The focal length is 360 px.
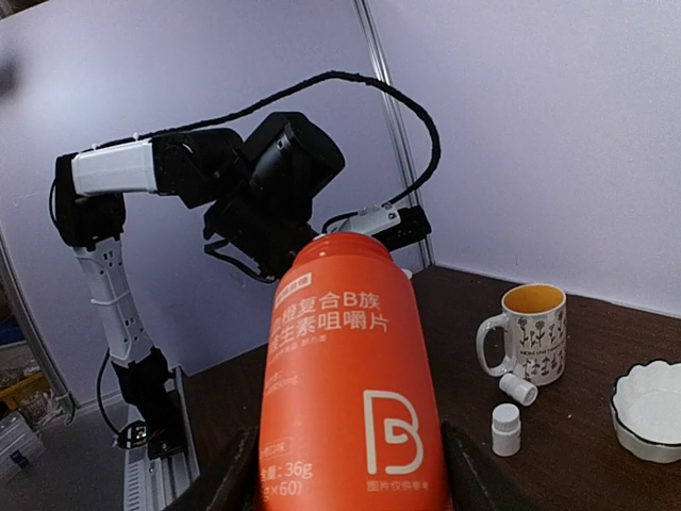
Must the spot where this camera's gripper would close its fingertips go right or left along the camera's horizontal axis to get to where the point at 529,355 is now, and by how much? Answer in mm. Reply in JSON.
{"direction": "right", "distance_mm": 230}

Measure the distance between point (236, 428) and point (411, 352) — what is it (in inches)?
20.31

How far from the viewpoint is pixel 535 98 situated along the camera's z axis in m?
0.571

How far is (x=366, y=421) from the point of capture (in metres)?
0.073

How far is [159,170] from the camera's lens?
299 mm

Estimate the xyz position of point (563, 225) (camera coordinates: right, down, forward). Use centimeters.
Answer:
(42.4, -5.4, 61.5)

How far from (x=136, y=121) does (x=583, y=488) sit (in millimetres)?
931

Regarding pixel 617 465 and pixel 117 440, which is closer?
pixel 617 465

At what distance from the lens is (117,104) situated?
611 mm

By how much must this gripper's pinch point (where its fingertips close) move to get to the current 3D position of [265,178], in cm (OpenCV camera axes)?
(-6.4, -11.2, 17.9)

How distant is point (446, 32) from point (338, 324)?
31.78 inches

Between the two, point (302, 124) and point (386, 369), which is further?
point (302, 124)

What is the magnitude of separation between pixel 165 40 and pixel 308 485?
0.860 m

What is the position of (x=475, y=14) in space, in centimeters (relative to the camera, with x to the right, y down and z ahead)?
(26.5, -48.9, 59.7)

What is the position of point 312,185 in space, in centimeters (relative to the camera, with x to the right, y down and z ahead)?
(-2.6, -5.2, 27.6)

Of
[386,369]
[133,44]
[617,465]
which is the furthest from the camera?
[133,44]

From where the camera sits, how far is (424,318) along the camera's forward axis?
705 mm

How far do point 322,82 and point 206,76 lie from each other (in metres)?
0.289

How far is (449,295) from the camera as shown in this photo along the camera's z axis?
30.32 inches

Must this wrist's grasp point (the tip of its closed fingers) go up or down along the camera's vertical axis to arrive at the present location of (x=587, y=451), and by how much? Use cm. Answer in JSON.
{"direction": "down", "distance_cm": 16.1}

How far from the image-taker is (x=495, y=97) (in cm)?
65.1

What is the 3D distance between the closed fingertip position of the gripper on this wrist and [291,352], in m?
0.032

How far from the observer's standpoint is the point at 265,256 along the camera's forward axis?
0.308 metres

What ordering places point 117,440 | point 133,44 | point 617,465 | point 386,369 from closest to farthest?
point 386,369
point 617,465
point 117,440
point 133,44

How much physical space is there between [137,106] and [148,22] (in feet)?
0.667

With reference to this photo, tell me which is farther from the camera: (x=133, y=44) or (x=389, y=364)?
(x=133, y=44)

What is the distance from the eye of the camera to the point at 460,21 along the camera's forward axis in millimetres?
635
